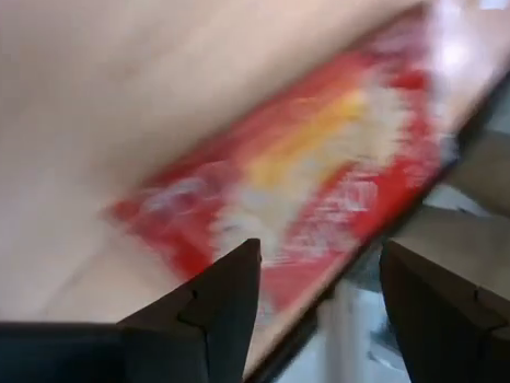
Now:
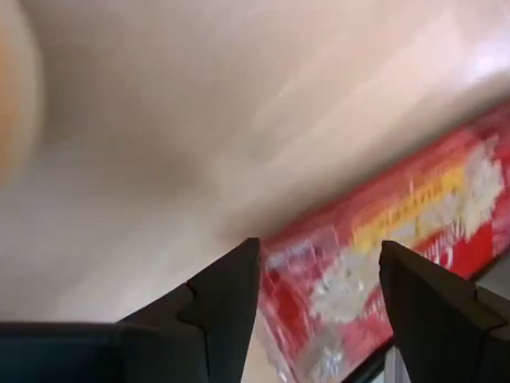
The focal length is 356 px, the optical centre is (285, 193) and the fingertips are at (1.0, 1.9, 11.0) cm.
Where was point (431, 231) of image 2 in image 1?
[337, 163]
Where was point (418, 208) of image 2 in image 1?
[315, 139]
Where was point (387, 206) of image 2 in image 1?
[279, 137]
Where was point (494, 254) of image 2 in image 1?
[414, 185]
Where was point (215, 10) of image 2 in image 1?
out of view
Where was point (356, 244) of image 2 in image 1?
[251, 179]
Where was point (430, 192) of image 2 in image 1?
[325, 121]
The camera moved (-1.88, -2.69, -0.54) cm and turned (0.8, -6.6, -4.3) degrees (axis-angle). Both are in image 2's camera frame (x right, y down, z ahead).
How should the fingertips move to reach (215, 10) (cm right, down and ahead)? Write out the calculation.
In image 1: out of view, so can't triangulate
Depth by eye ≈ 9.4 cm
Right of the camera = (x - centre x) * depth / focal length = (215 - 285) * 9.4 / 356 = -1.8 cm
Down from the camera = (y - centre y) * depth / focal length = (10 - 193) * 9.4 / 356 = -4.8 cm
From the fingertips = (right, down, depth) - fingertips = (-1.8, -4.8, 9.4) - (1.0, 1.9, 11.0) = (-2.8, -6.7, -1.6) cm
Between the fingers? no
